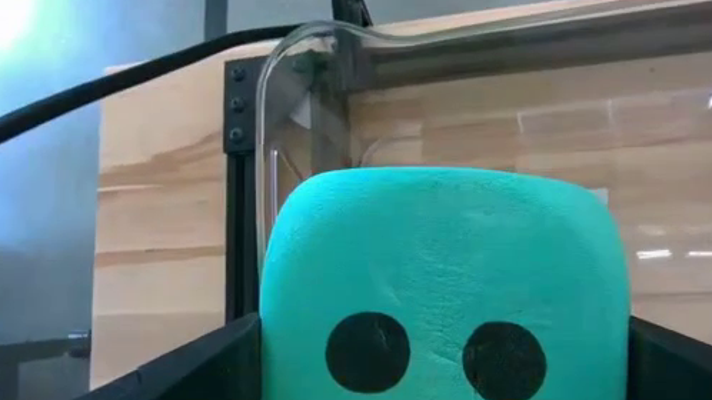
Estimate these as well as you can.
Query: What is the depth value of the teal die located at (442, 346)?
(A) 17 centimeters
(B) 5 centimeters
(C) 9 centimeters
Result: (C)
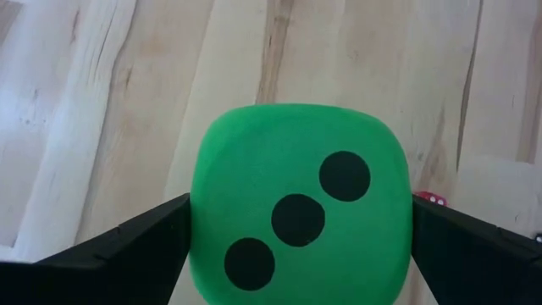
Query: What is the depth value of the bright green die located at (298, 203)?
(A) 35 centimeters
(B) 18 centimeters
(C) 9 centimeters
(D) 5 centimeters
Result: (C)
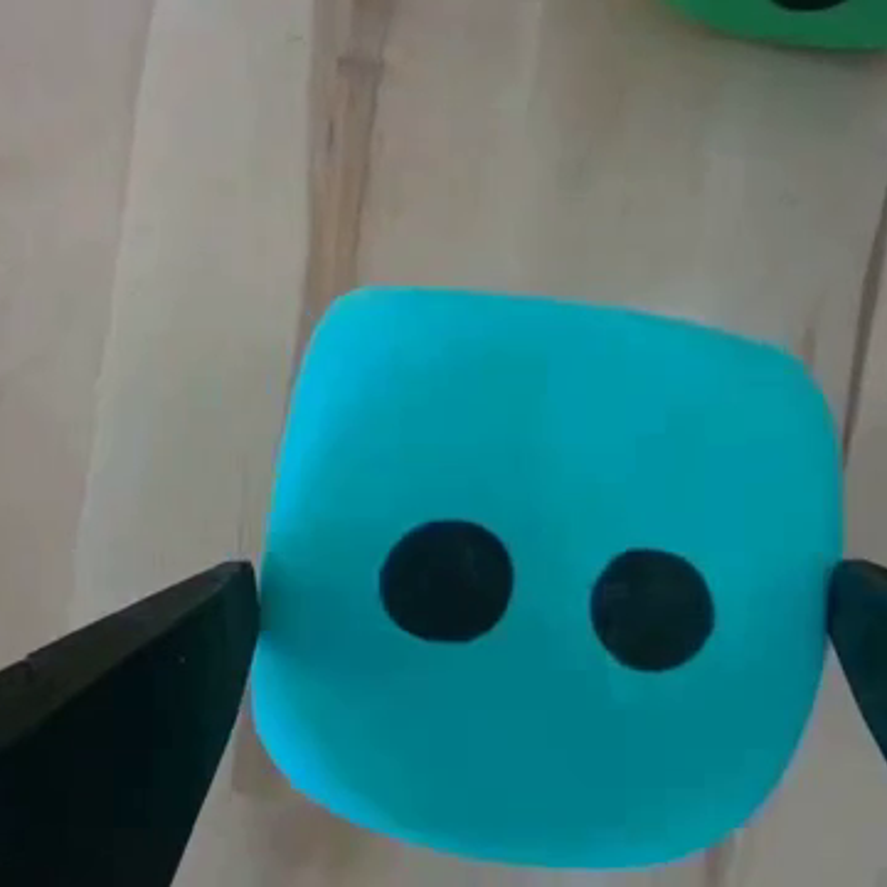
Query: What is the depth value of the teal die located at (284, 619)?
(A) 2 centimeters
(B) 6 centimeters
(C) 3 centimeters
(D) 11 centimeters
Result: (D)
